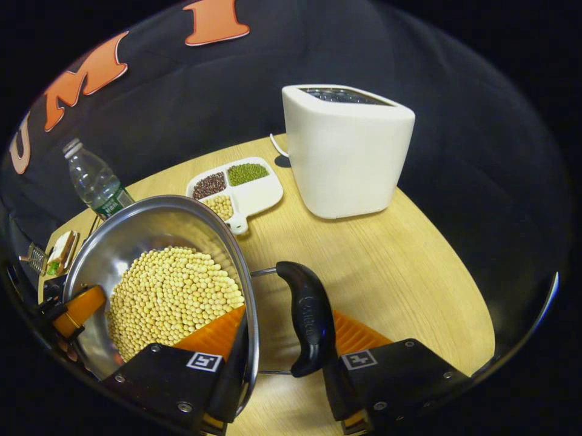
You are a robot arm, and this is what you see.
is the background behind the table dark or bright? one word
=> Dark
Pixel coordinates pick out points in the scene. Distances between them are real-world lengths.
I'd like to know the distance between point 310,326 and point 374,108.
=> 191 millimetres.
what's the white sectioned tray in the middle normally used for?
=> holding different foods separately
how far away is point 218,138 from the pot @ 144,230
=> 377 millimetres.
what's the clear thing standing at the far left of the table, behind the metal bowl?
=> a plastic bottle
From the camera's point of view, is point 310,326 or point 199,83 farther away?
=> Point 199,83.
